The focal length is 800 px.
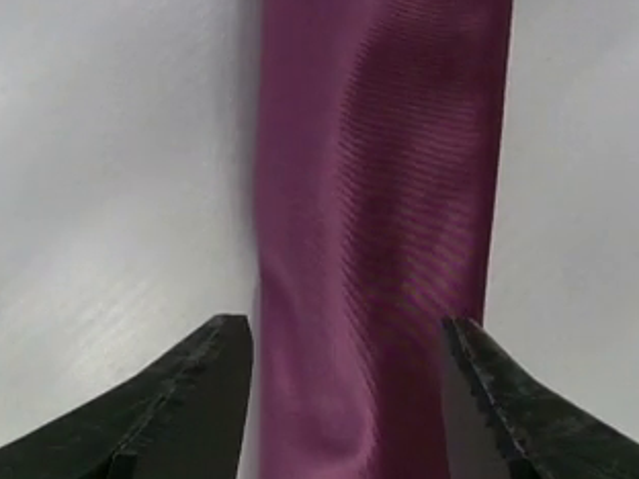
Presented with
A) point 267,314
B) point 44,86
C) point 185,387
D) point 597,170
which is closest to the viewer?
point 185,387

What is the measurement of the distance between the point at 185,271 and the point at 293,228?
0.038m

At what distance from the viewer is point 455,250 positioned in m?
0.259

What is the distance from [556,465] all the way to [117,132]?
0.188 metres

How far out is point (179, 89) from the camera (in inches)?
9.46

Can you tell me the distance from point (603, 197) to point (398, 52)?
0.121 metres

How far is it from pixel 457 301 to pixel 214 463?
0.162 metres

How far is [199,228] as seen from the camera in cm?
25.1

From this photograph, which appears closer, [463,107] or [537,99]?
[463,107]

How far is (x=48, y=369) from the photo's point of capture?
245mm

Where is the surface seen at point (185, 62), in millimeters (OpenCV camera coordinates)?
(-39, -52, 239)

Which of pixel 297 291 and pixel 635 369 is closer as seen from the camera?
pixel 297 291

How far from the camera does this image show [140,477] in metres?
0.080

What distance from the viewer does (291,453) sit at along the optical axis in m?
0.257

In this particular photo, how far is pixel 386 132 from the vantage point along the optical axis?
0.767 feet

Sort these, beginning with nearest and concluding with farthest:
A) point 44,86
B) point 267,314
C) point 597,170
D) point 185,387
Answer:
point 185,387 → point 44,86 → point 267,314 → point 597,170

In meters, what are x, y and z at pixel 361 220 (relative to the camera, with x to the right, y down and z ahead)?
(0.013, -0.006, 0.238)

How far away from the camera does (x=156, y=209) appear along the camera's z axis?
24.6 cm

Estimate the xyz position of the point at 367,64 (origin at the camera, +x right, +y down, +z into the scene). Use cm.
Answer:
(1.4, -4.9, 22.5)

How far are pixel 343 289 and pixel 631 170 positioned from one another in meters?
0.137

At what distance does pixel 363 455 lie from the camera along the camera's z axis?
0.251m

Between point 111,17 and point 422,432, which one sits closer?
point 111,17

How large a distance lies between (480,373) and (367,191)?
133 millimetres
